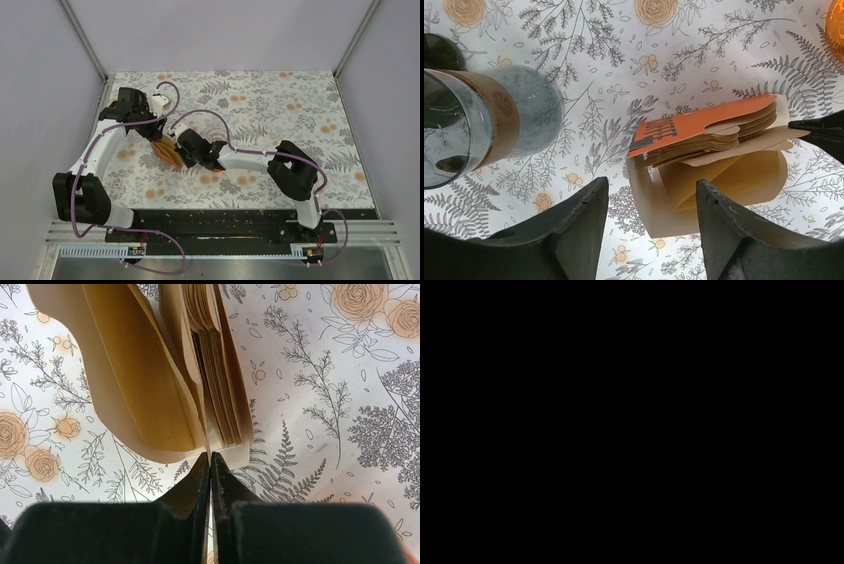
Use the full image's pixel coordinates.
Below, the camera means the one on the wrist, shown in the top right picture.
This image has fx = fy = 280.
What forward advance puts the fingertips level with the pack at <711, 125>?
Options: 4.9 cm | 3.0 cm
4.9 cm
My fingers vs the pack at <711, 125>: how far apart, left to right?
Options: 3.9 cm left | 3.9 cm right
3.9 cm right
